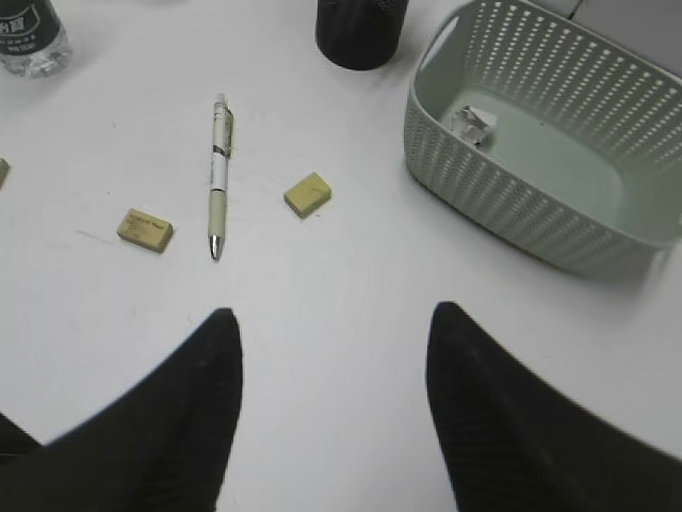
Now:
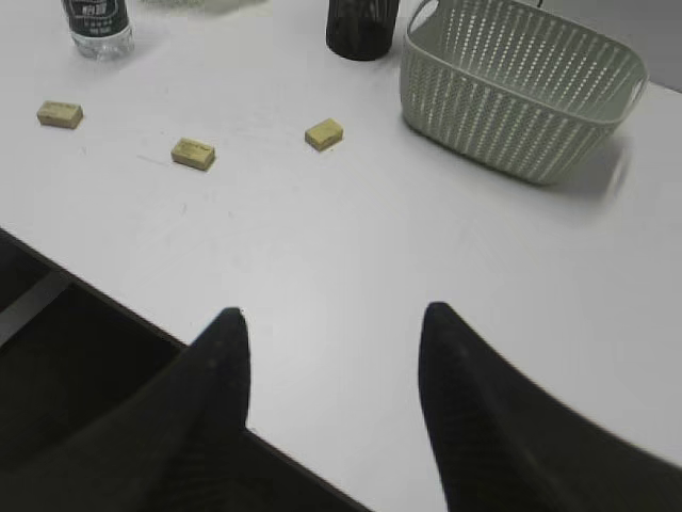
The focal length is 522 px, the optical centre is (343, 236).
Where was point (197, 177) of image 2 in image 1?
[150, 262]
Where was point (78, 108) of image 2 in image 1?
[2, 161]
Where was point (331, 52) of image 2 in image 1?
[322, 56]
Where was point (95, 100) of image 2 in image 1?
[23, 141]
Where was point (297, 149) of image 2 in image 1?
[275, 215]
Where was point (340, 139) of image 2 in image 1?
[328, 199]
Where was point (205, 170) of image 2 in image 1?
[160, 251]
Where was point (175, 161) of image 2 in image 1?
[123, 239]
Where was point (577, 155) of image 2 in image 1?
[616, 257]
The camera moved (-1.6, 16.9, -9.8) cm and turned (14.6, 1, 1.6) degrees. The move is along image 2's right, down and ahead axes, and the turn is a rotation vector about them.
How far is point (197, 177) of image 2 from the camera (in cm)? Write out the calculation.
Same point in image 1: (150, 262)
Lens distortion: small
Corrected for the turn = (150, 262) rotated by (-14.6, -1, -1.6) degrees = (133, 407)
Parallax in y = 407 - 177 = 230 px
Pixels from centre = 407 - 236 = 171 px
Depth = (focal length * move down - pixels from centre * move ahead) / parallax = (522 * 16.9 - 171 * (-9.8)) / 230 = (8821.8 - (-1675.8)) / 230 = 10497.6 / 230 = 45.6 cm
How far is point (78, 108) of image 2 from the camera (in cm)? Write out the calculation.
Same point in image 1: (2, 161)
Lens distortion: small
Corrected for the turn = (2, 161) rotated by (-14.6, -1, -1.6) degrees = (-11, 304)
Parallax in y = 304 - 108 = 196 px
Pixels from centre = 304 - 236 = 68 px
Depth = (focal length * move down - pixels from centre * move ahead) / parallax = (522 * 16.9 - 68 * (-9.8)) / 196 = (8821.8 - (-666.4)) / 196 = 9488.2 / 196 = 48.4 cm
